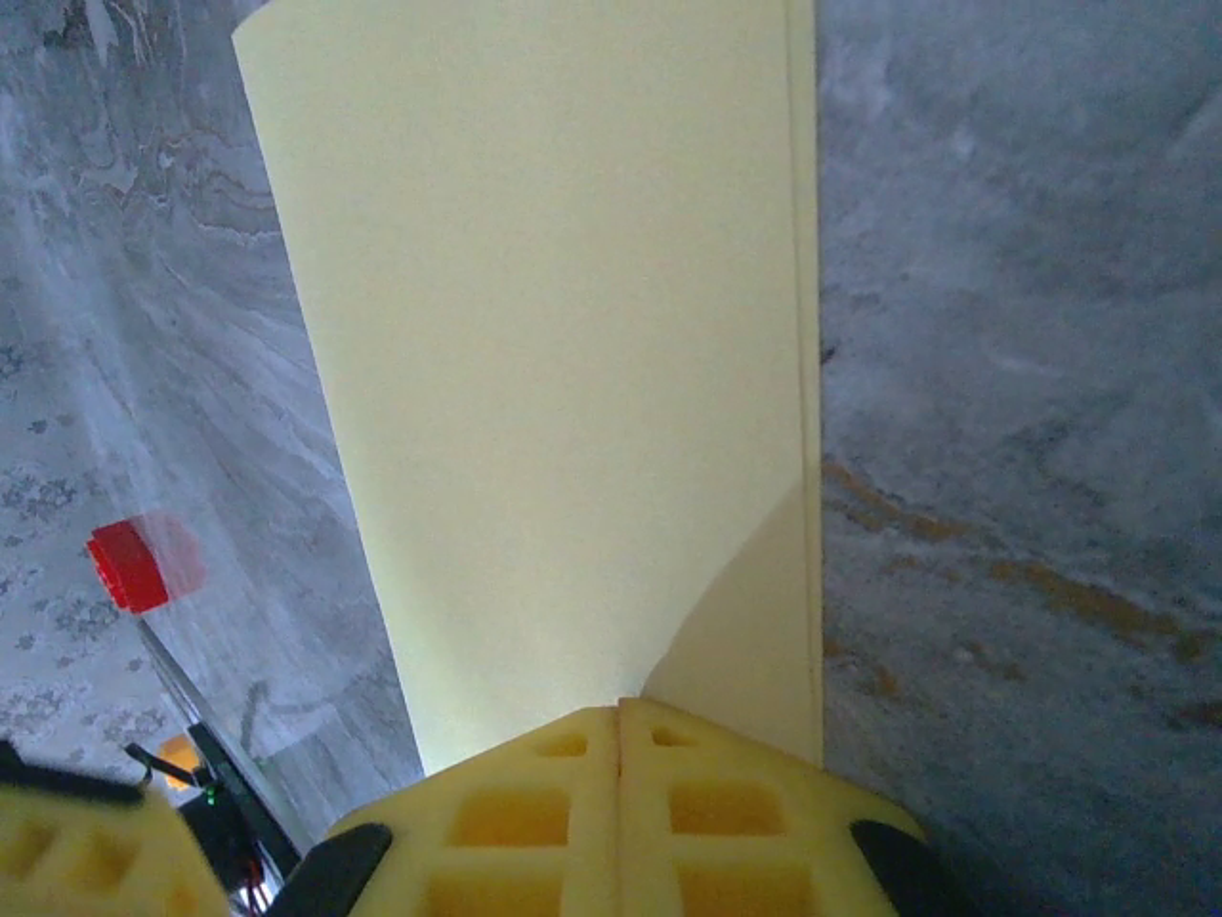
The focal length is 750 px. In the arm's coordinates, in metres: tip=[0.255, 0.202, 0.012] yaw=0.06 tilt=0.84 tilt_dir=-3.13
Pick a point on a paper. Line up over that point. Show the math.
Paper: at (554, 344)
Spot straight below the gripper: (634, 733)
Error right in the image ≈ -0.009 m
Error up in the image ≈ 0.049 m
Image right, in the arm's axes = (cos(yaw), sin(yaw)) = (cos(0.06), sin(0.06)) = (0.998, 0.060)
Image up, in the arm's axes = (-sin(yaw), cos(yaw)) = (-0.060, 0.998)
Move = error right × image right + error up × image up = -0.009 × (0.998, 0.060) + 0.049 × (-0.060, 0.998) = (-0.012, 0.048) m
Goal = tip + move = (0.255, 0.202) + (-0.012, 0.048) = (0.243, 0.250) m
Distance to move = √((-0.012)² + 0.048²) = 0.049 m
Lined up before moving (within 0.02 m)? 0.049 ≥ 0.02, so no
